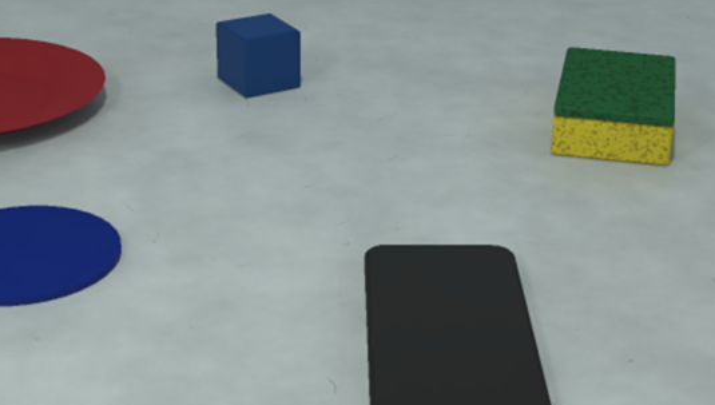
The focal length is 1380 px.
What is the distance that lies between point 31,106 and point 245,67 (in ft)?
0.419

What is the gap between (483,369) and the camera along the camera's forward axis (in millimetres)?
569

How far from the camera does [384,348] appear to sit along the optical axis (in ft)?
1.913

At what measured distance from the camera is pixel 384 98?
0.859m

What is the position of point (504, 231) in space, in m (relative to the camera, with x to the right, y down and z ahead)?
(0.074, 0.015, 0.698)

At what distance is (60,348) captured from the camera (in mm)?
597

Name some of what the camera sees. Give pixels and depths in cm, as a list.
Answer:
- block (258, 55): 84.6 cm
- coaster (18, 255): 66.1 cm

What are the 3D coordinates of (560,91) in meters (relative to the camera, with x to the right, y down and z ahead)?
(0.117, -0.064, 0.791)

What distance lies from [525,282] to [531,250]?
3.3cm

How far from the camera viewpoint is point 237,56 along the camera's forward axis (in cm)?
85.0

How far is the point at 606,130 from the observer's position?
77.0 cm

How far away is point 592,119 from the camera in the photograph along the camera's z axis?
0.770 m

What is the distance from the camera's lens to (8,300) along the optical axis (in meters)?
0.626
